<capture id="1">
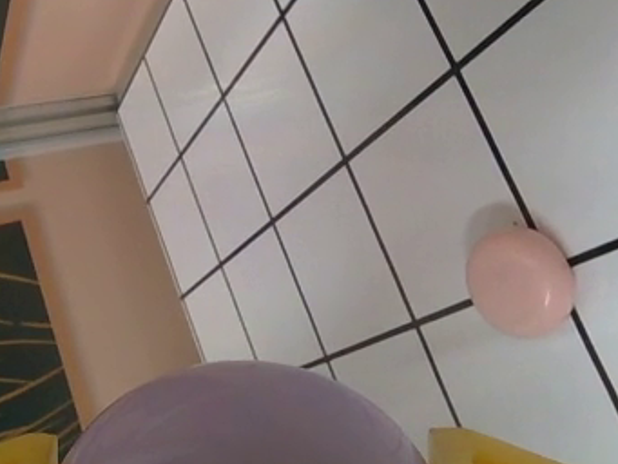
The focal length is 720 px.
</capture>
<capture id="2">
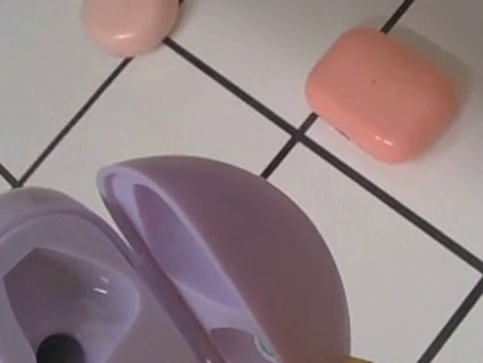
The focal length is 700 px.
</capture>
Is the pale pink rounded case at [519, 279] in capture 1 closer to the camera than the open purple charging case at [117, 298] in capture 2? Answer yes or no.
No.

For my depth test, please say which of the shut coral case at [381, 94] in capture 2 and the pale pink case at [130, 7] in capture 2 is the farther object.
pale pink case

